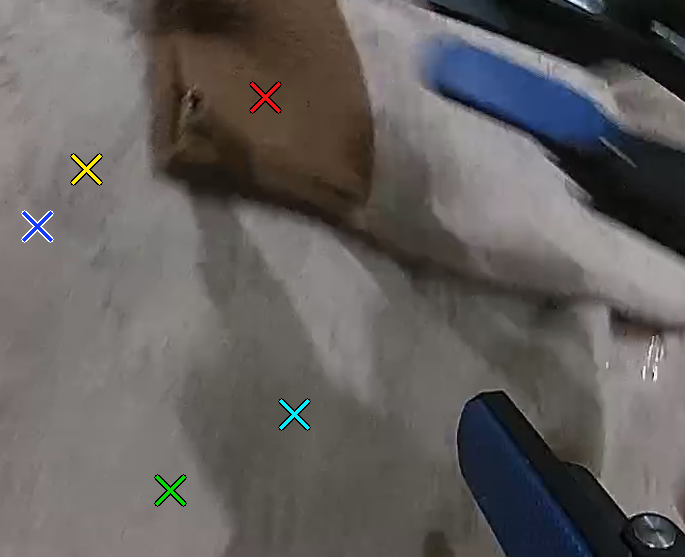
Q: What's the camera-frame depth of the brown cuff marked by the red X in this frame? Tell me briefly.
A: About 18 cm.
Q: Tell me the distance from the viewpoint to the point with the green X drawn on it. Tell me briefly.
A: About 14 cm from the camera.
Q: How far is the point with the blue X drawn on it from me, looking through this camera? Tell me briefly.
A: 14 cm from the camera.
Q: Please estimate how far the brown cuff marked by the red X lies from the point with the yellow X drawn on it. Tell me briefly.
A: Approximately 6 cm.
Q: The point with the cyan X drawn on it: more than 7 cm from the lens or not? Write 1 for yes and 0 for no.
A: 1
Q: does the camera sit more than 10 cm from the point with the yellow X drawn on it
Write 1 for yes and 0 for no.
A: 1
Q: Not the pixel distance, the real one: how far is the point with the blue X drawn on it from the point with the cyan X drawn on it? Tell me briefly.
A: It comes to 8 cm.
